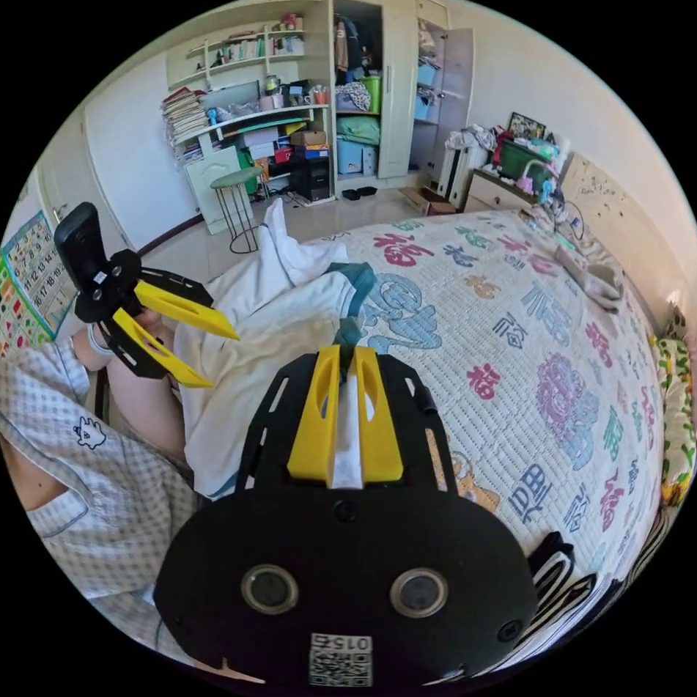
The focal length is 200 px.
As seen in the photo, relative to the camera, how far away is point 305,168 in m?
1.496

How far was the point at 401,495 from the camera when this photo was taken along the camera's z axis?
0.153ft

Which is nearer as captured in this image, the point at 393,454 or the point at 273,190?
the point at 393,454

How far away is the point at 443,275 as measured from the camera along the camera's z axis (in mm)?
385

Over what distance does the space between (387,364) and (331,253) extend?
347 mm

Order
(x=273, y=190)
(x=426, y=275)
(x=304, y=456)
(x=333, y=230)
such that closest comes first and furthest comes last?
1. (x=304, y=456)
2. (x=426, y=275)
3. (x=333, y=230)
4. (x=273, y=190)

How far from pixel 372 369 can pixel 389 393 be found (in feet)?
0.057

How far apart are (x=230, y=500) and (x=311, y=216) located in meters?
2.030

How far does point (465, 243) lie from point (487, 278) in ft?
0.546

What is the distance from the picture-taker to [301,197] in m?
1.805

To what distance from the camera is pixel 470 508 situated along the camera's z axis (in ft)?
0.134

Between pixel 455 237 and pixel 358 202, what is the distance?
1.760m

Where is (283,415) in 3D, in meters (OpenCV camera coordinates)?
(-0.026, 0.026, 0.076)

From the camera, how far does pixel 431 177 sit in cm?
203.5

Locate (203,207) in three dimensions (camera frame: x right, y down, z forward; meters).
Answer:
(-1.285, -1.248, 1.301)

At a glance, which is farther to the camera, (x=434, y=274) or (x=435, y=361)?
(x=434, y=274)

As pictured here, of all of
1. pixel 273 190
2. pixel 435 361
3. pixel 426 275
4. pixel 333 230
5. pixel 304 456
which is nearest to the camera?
pixel 304 456

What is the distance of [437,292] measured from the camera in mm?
358

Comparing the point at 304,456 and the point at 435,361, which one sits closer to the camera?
the point at 304,456

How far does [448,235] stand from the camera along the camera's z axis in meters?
0.496

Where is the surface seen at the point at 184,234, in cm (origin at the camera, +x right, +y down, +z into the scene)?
(-193.1, -134.0, 174.5)

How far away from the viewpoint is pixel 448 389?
26.1cm

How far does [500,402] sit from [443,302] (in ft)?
0.643
